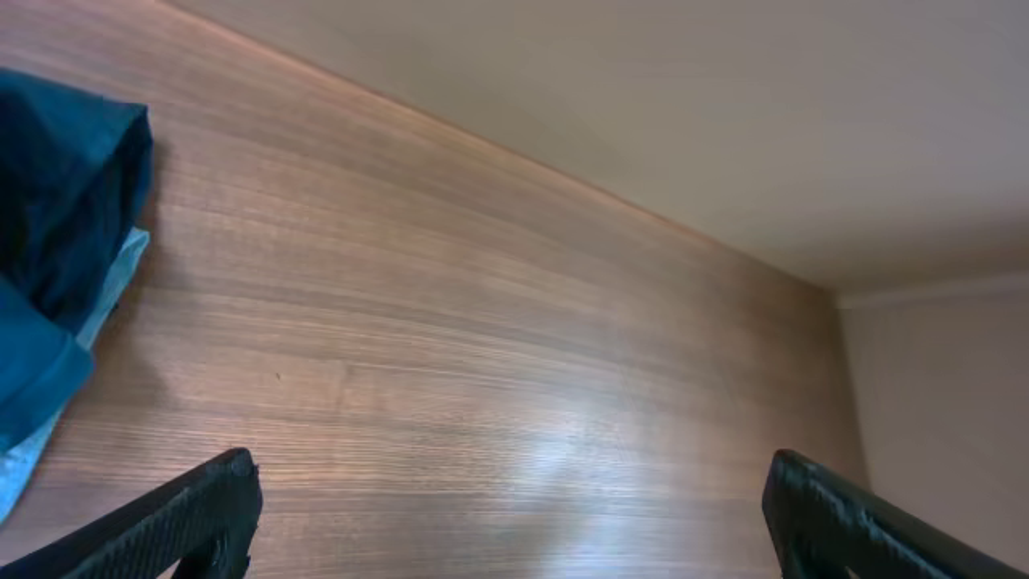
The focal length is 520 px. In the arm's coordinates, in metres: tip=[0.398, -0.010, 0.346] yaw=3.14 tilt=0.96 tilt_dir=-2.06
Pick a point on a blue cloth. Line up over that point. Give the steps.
Blue cloth: pixel (76, 143)
Where the gripper would land: (235, 474)
Error right in the picture ≈ -0.131 m
Error up in the picture ≈ 0.191 m
Picture right, in the arm's axes = (cos(yaw), sin(yaw)) = (cos(3.14), sin(3.14)) = (-1.000, 0.002)
Picture up, in the arm's axes = (-sin(yaw), cos(yaw)) = (-0.002, -1.000)
Move = error right · picture right + error up · picture up = -0.131 · (-1.000, 0.002) + 0.191 · (-0.002, -1.000) = (0.131, -0.191) m
Target = tip + move = (0.398, -0.010) + (0.131, -0.191) = (0.529, -0.201) m
Length of the move = √(0.131² + (-0.191)²) = 0.232 m
Lined up to begin with (within 0.02 m)? 0.232 ≥ 0.02, so no
